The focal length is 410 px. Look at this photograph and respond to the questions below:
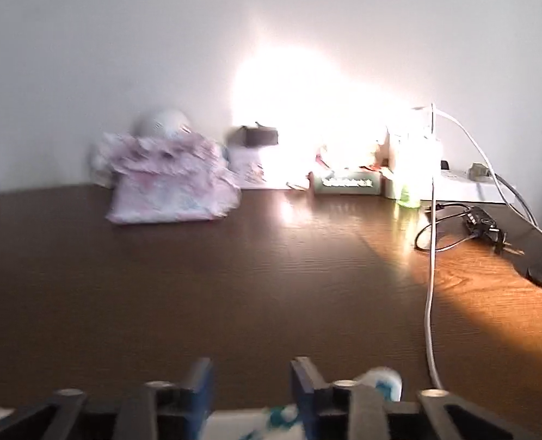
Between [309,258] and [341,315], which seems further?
[309,258]

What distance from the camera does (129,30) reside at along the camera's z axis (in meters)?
0.618

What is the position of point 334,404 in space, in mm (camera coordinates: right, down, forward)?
(17, 47, 96)

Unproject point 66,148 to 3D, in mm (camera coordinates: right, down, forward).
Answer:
(-389, -148, 710)

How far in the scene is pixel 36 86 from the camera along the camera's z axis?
66.4cm

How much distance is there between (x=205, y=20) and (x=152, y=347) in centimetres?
53.3

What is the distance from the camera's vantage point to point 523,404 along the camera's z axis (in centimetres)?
21.9

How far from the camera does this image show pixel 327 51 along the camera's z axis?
0.612 meters

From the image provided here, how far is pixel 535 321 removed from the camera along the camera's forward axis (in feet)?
0.994

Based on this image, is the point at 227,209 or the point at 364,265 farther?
the point at 227,209

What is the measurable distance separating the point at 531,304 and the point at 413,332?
5.58 inches

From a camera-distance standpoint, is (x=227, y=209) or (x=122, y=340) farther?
(x=227, y=209)

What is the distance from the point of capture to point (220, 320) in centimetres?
31.2

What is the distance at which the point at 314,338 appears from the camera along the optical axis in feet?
0.960

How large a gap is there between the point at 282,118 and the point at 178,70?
0.193 meters

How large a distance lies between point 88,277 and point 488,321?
0.373m

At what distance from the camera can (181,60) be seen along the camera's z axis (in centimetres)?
63.6
